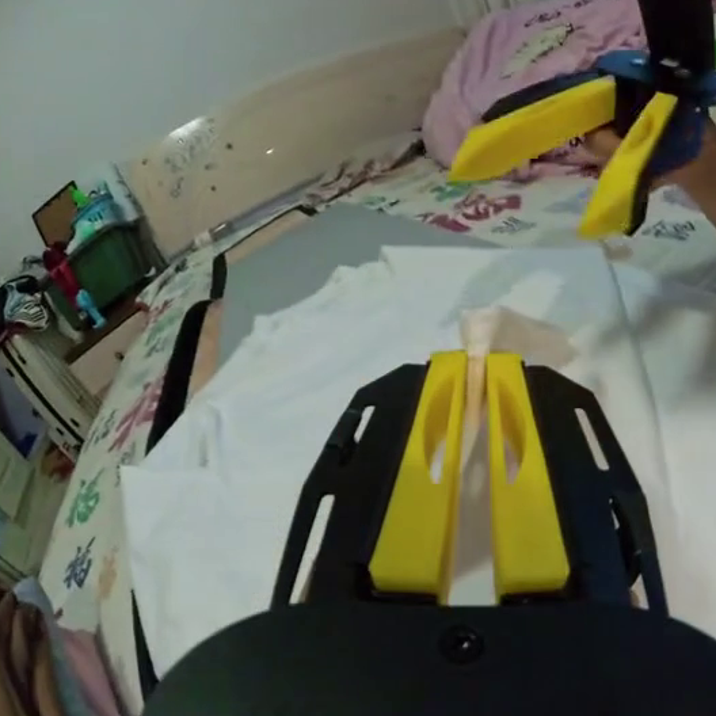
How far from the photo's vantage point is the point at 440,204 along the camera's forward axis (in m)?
1.012

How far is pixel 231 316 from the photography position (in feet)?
3.217

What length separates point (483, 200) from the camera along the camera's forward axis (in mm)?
889

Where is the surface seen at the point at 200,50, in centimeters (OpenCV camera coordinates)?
(-120.1, -194.1, 199.1)

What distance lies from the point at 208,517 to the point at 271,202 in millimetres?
2398

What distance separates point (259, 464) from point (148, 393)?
553 mm

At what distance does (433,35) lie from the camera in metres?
2.205

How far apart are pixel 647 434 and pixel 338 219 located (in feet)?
4.220

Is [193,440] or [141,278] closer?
[193,440]

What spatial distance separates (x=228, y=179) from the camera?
236.2cm

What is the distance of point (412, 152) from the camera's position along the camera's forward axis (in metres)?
1.875

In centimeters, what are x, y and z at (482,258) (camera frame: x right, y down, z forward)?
(19.8, -16.5, 59.0)

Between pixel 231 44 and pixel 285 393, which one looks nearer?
pixel 285 393

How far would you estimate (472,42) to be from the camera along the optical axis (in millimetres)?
1308

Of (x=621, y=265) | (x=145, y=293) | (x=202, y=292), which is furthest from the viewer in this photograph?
(x=145, y=293)

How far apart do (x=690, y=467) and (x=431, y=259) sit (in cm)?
52.7

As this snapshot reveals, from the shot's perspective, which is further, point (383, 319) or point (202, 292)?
point (202, 292)

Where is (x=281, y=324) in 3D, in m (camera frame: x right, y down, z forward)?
(-0.147, -0.062, 0.735)

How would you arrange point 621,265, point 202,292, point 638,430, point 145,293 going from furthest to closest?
point 145,293
point 202,292
point 621,265
point 638,430

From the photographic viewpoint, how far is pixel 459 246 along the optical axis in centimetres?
67.6

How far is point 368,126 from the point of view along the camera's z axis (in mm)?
2395

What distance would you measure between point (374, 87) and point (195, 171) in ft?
4.366

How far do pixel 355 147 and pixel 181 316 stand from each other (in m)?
1.789
